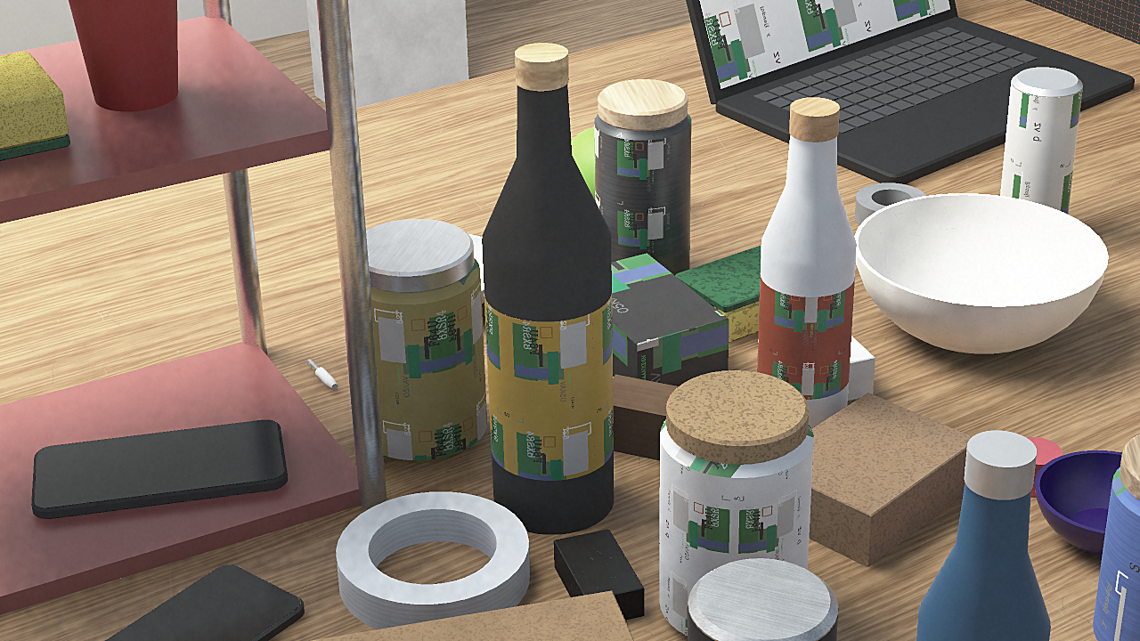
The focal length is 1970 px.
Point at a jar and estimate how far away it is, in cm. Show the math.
Pixel: (427, 339)
Edge pixels: (420, 219), (439, 460)
Apparent size = sqrt((439 - 420)**2 + (460 - 219)**2) = 242 px
True size ~ 15.7 cm
Depth = focal length * true size / apparent size = 1970 * 15.7 / 242 = 127.8 cm
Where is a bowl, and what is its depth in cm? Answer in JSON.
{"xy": [979, 270], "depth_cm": 147.1}
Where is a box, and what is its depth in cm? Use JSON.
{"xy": [881, 476], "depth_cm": 119.0}
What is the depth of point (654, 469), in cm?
127.1
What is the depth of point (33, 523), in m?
1.209
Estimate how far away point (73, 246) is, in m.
1.569
